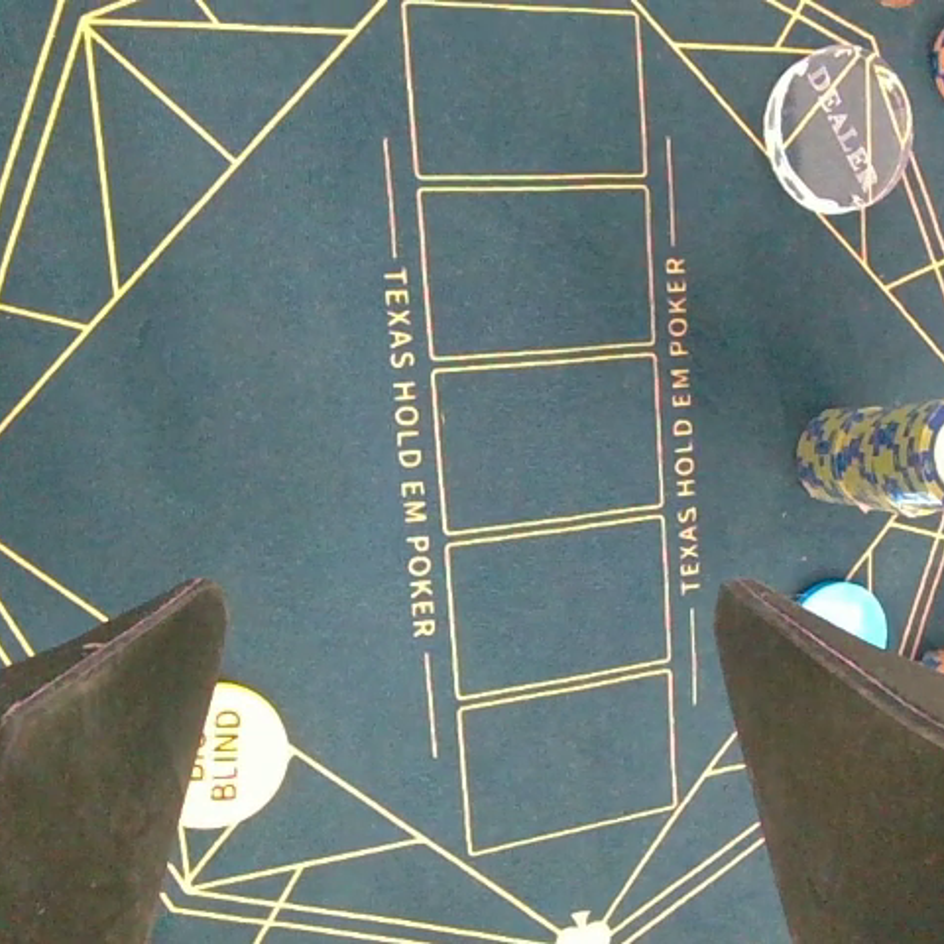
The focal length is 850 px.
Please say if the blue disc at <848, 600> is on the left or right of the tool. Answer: right
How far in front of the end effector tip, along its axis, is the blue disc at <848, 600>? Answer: 10.8 cm
